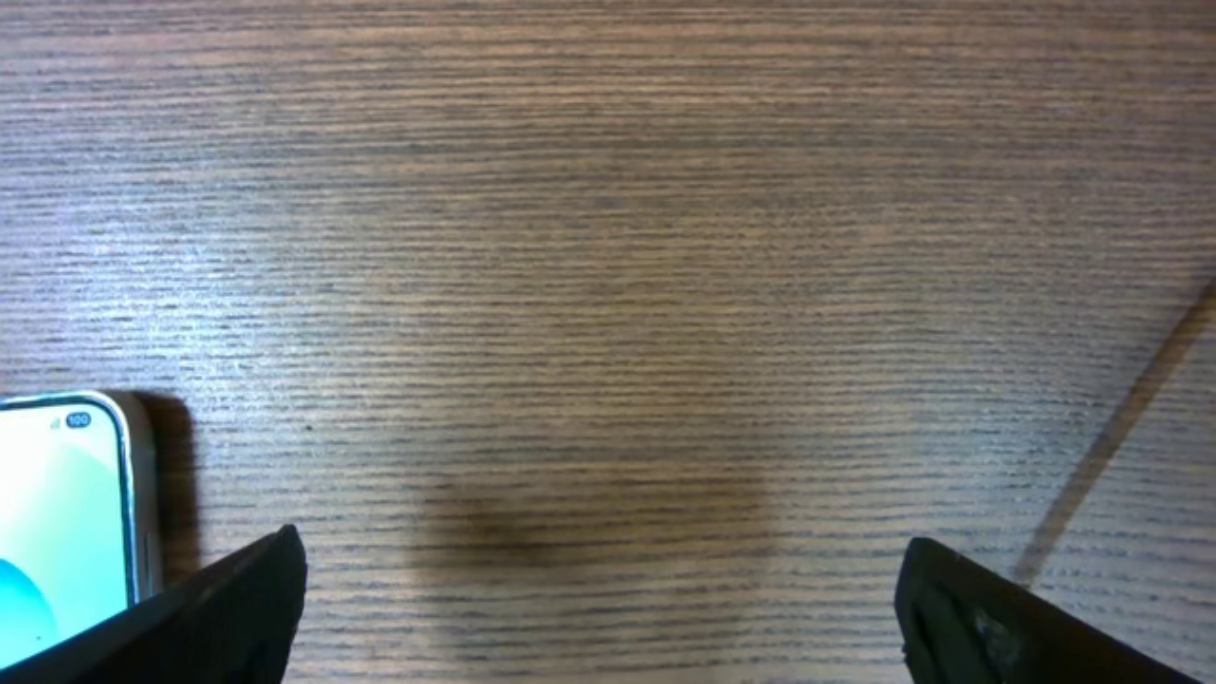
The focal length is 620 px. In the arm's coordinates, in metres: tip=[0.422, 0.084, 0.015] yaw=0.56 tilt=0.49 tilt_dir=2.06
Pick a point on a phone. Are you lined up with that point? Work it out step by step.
Phone: at (78, 453)
Going straight down, the gripper lands at: (597, 527)
Error right in the picture ≈ -0.095 m
Error up in the picture ≈ 0.015 m
Picture right, in the arm's axes = (cos(yaw), sin(yaw)) = (cos(0.56), sin(0.56)) = (0.847, 0.531)
Picture up, in the arm's axes = (-sin(yaw), cos(yaw)) = (-0.531, 0.847)
Move = error right × picture right + error up × picture up = -0.095 × (0.847, 0.531) + 0.015 × (-0.531, 0.847) = (-0.088, -0.038) m
Goal = tip + move = (0.422, 0.084) + (-0.088, -0.038) = (0.334, 0.046) m
Length of the move = √((-0.088)² + (-0.038)²) = 0.096 m
Lined up (within 0.02 m)? 0.096 ≥ 0.02, so no
